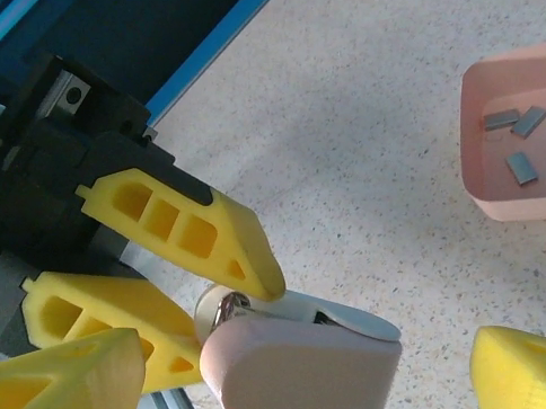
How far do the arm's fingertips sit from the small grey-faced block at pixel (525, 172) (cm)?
28.3 centimetres.
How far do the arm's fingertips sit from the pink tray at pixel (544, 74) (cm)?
33.6 centimetres.
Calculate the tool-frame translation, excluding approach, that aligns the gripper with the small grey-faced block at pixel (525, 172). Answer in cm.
Right: 16.2 centimetres / down: 6.1 centimetres.
